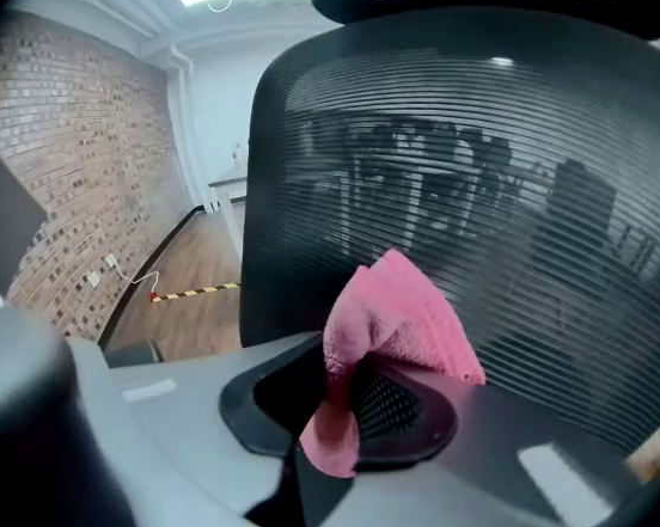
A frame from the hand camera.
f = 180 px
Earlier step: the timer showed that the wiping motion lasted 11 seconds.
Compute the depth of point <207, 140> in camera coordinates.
192.5 cm
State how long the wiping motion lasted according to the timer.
11 seconds
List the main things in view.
Mesh-backed chair, cloth, table, brick wall, wooden floor, striped tape
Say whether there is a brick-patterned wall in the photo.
Yes, there is a brick-patterned wall.
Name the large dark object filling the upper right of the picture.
A black mesh chair back
